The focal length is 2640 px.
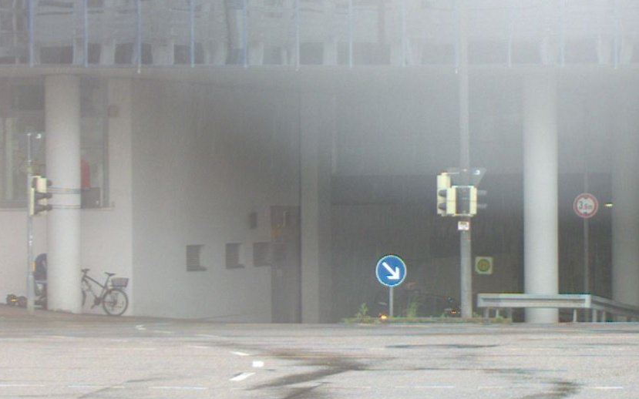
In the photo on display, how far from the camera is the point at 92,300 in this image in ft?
200

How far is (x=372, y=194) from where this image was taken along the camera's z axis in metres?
77.6

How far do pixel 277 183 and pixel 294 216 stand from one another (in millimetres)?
1468

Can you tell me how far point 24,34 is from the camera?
189 feet

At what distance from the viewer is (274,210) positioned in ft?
230

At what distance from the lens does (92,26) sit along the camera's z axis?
57.7 meters

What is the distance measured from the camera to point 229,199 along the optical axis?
2656 inches

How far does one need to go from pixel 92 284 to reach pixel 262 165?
32.5ft

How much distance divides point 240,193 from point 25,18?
1209 cm

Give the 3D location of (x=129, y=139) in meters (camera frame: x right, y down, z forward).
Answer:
(-4.56, -1.42, 63.21)

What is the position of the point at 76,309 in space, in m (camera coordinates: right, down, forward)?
(-5.42, 2.42, 58.70)

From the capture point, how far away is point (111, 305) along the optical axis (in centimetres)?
6307

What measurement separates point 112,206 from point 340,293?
11746mm

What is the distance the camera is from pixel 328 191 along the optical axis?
240 ft

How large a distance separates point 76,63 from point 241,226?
1145cm

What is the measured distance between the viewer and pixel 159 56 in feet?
191

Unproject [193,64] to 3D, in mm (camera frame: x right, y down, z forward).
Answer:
(-2800, -2973, 58629)
